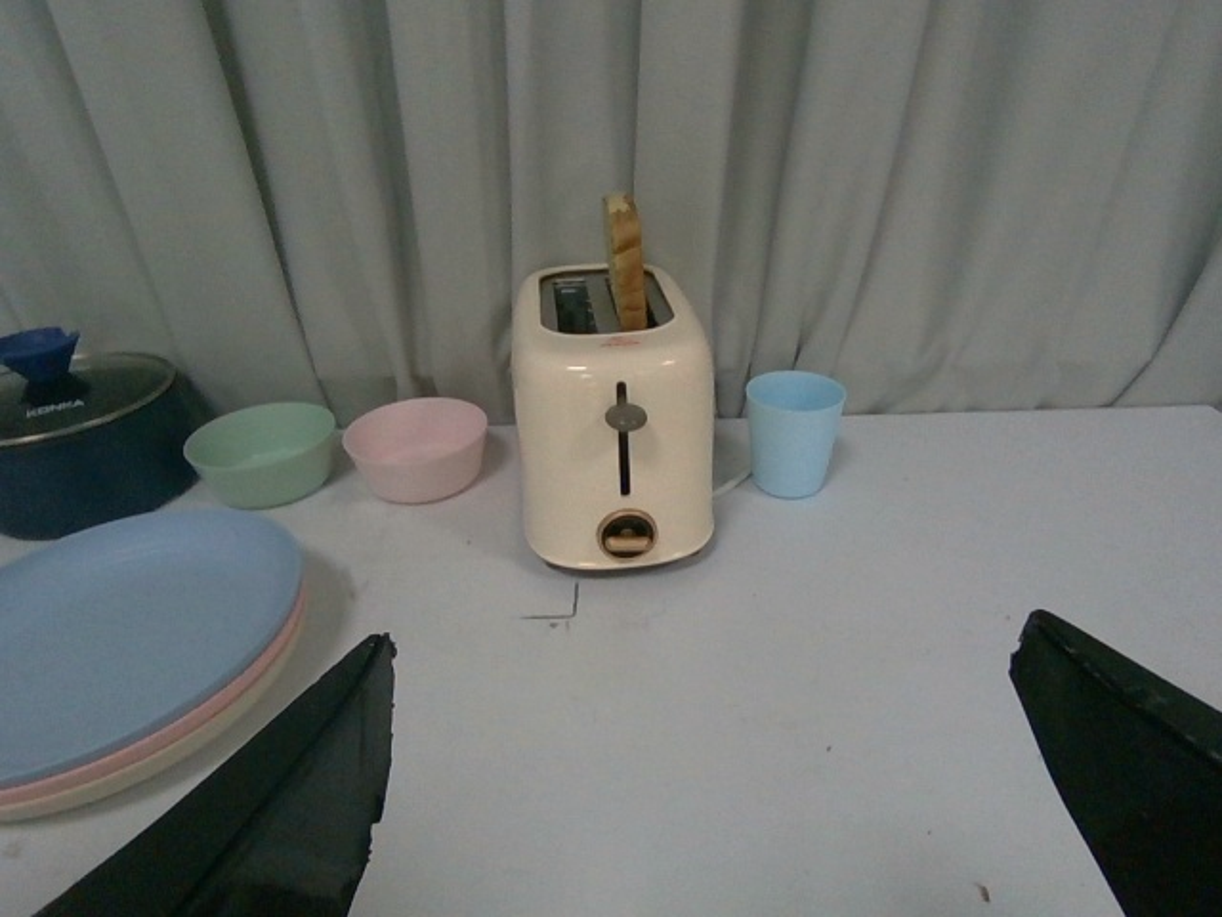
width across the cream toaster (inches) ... 4.9
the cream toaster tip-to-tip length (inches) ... 7.7
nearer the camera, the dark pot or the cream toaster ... cream toaster
